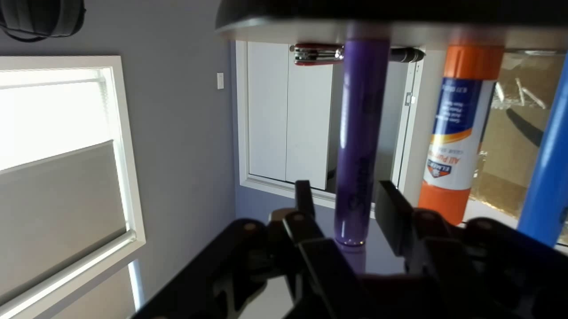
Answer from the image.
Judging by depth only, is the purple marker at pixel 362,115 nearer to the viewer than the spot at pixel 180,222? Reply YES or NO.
YES

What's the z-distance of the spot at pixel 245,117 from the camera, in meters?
That's 2.620 meters.

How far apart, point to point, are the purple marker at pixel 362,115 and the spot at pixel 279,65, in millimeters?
approx 2394 millimeters

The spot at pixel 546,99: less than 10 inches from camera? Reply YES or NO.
YES

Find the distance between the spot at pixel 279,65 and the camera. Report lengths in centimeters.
It's roughly 241.8 centimeters from the lens.

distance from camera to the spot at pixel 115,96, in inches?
About 65.4 inches.

